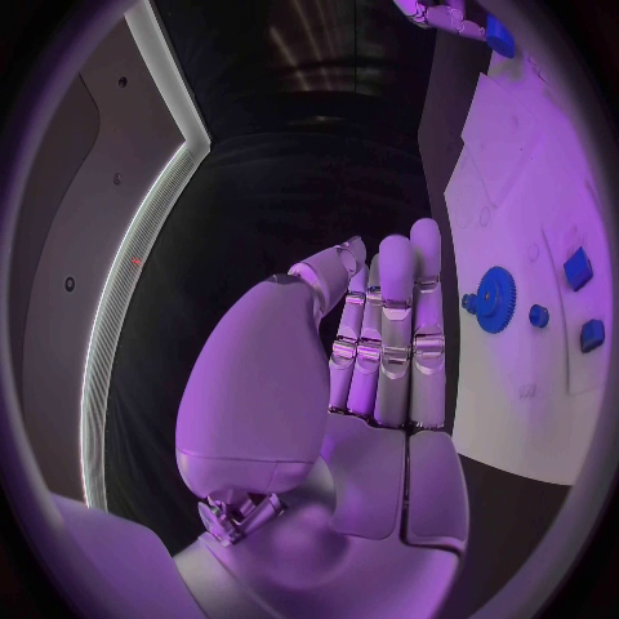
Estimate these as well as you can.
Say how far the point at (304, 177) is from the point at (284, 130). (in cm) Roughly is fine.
57 cm.

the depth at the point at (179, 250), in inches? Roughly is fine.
39 in.

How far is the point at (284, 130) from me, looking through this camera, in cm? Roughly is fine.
107 cm.

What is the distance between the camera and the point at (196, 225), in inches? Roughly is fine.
40 in.

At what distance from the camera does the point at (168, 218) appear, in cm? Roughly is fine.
117 cm.

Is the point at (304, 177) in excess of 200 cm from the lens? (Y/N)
N.

